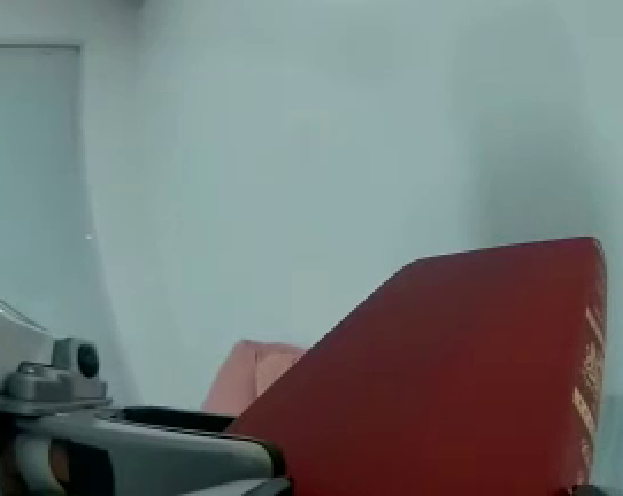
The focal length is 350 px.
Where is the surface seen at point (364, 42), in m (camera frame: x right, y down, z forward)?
(0.084, -0.420, 0.690)

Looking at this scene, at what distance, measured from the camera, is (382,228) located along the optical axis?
695 mm

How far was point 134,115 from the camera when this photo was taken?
1.83 meters

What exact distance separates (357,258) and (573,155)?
46.6 centimetres

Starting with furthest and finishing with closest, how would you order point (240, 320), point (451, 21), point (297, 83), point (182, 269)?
1. point (182, 269)
2. point (240, 320)
3. point (297, 83)
4. point (451, 21)

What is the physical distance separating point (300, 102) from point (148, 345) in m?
1.33

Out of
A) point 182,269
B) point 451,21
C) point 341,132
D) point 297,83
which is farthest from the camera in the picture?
point 182,269

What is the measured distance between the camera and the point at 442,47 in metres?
0.56

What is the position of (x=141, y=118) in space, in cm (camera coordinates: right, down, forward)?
(-83.6, -63.3, 174.6)

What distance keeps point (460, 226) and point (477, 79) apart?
24.8 centimetres

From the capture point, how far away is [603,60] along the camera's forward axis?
0.36 m

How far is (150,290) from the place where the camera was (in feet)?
5.58

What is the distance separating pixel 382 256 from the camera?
70.1 centimetres

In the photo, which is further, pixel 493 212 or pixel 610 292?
pixel 493 212

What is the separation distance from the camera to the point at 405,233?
653mm

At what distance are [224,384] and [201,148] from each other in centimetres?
78.1

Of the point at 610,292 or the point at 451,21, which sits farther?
the point at 451,21

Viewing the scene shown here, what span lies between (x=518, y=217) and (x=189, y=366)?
1537mm

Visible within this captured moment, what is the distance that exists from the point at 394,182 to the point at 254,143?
49.1 cm

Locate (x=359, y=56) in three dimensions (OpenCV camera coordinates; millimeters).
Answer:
(78, -394, 703)

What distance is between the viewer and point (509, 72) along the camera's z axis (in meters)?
0.47

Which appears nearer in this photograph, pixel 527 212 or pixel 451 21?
pixel 527 212

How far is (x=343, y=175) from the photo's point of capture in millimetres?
763
